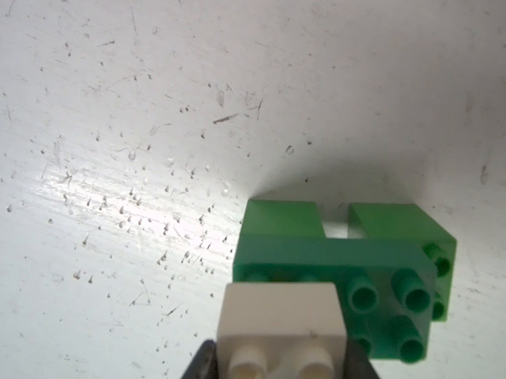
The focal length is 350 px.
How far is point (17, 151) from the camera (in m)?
0.154
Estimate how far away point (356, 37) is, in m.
0.147
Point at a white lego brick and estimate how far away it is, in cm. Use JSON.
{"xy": [280, 328], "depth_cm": 8.1}
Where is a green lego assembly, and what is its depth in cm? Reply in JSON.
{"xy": [383, 271], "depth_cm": 11.0}
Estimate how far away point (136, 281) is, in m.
0.168
